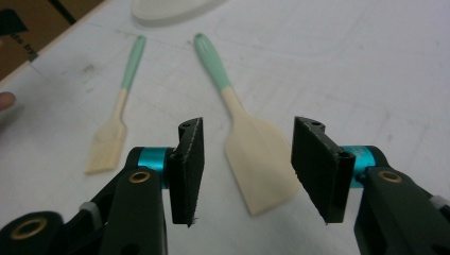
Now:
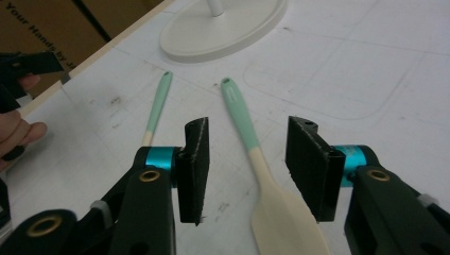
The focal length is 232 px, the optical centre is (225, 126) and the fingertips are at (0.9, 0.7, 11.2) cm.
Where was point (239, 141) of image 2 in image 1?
[213, 85]
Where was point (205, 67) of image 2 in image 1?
[178, 28]
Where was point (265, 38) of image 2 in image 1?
out of view
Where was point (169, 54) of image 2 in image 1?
[141, 20]
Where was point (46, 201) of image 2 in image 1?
[20, 165]
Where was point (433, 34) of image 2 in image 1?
out of view
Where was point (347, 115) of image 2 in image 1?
[312, 51]
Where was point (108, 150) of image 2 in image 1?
[83, 112]
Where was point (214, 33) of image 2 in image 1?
out of view
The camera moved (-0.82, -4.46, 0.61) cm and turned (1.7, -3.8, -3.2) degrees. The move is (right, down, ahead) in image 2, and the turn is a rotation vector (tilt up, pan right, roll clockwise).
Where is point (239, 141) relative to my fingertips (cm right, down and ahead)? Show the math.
In image 1: (213, 85)
Lens distortion: small
With the camera's turn undone = (213, 85) rotated by (-1.7, 3.8, 3.2) degrees = (231, 92)
Parallax in y = 92 − 141 = -49 px
Pixels from centre = 92 − 126 = -34 px
Depth = (focal length × move down − pixels from centre × move ahead) / parallax = (232 × (-4.46) − (-34) × 0.61) / (-49) = (-1034.72 − (-20.74)) / (-49) = -1013.98 / (-49) = 20.7 cm
Right of the camera = (x − centre x) × depth / focal length = (239 − 225) × 20.7 / 232 = 1.2 cm
Down from the camera = (y − centre y) × depth / focal length = (141 − 126) × 20.7 / 232 = 1.3 cm
Offset = (right, down, depth) − fingertips = (1.2, 1.3, 20.7) − (0.9, 0.7, 11.2) = (0.3, 0.6, 9.5) cm
If I closed now, would that point be between the fingertips? no
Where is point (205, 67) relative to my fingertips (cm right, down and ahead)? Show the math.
In image 1: (178, 28)
Lens distortion: small
With the camera's turn undone = (178, 28) rotated by (-1.7, 3.8, 3.2) degrees = (199, 35)
Parallax in y = 35 − 67 = -32 px
Pixels from centre = 35 − 126 = -91 px
Depth = (focal length × move down − pixels from centre × move ahead) / parallax = (232 × (-4.46) − (-91) × 0.61) / (-32) = (-1034.72 − (-55.51)) / (-32) = -979.21 / (-32) = 30.6 cm
Right of the camera = (x − centre x) × depth / focal length = (205 − 225) × 30.6 / 232 = -2.6 cm
Down from the camera = (y − centre y) × depth / focal length = (67 − 126) × 30.6 / 232 = -7.8 cm
Offset = (right, down, depth) − fingertips = (-2.6, -7.8, 30.6) − (0.9, 0.7, 11.2) = (-3.5, -8.5, 19.4) cm
If I closed now, would that point be between the fingertips? no
